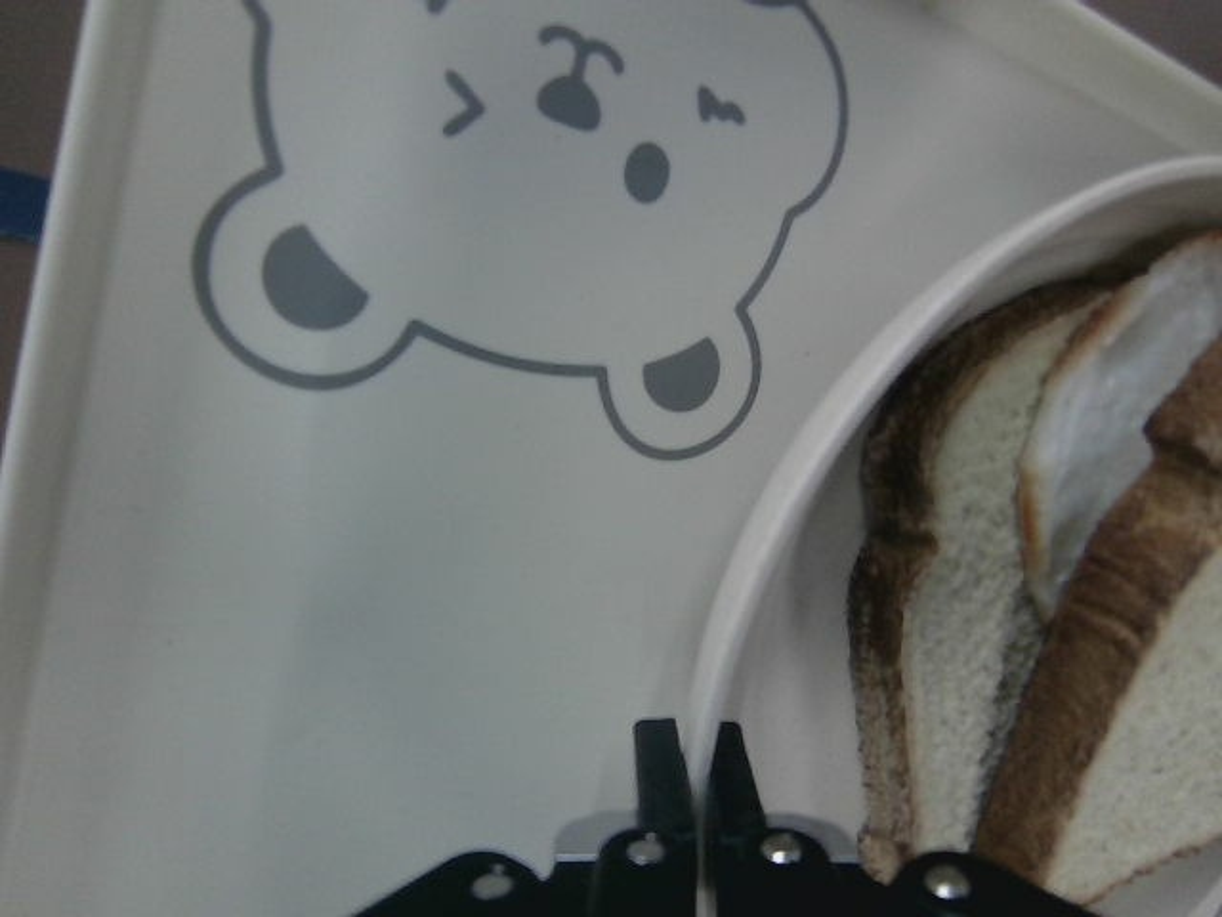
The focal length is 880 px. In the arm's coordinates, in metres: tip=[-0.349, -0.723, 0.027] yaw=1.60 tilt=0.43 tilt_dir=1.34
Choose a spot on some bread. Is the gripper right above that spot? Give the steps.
Bread: pixel (944, 629)
Spot straight below the gripper: (623, 713)
Error right in the picture ≈ 0.050 m
Error up in the picture ≈ 0.025 m
Picture right, in the arm's axes = (cos(yaw), sin(yaw)) = (cos(1.60), sin(1.60)) = (-0.029, 1.000)
Picture up, in the arm's axes = (-sin(yaw), cos(yaw)) = (-1.000, -0.029)
Move = error right · picture right + error up · picture up = 0.050 · (-0.029, 1.000) + 0.025 · (-1.000, -0.029) = (-0.026, 0.049) m
New position = tip + move = (-0.349, -0.723) + (-0.026, 0.049) = (-0.375, -0.674) m
Length of the move = √((-0.026)² + 0.049²) = 0.055 m
Lined up (within 0.02 m)? 0.055 ≥ 0.02, so no
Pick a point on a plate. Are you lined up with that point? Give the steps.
Plate: pixel (774, 650)
Spot straight below the gripper: (623, 713)
Error right in the picture ≈ 0.024 m
Error up in the picture ≈ 0.018 m
Picture right, in the arm's axes = (cos(yaw), sin(yaw)) = (cos(1.60), sin(1.60)) = (-0.029, 1.000)
Picture up, in the arm's axes = (-sin(yaw), cos(yaw)) = (-1.000, -0.029)
Move = error right · picture right + error up · picture up = 0.024 · (-0.029, 1.000) + 0.018 · (-1.000, -0.029) = (-0.019, 0.023) m
New position = tip + move = (-0.349, -0.723) + (-0.019, 0.023) = (-0.368, -0.700) m
Length of the move = √((-0.019)² + 0.023²) = 0.030 m
Lined up (within 0.02 m)? 0.030 ≥ 0.02, so no
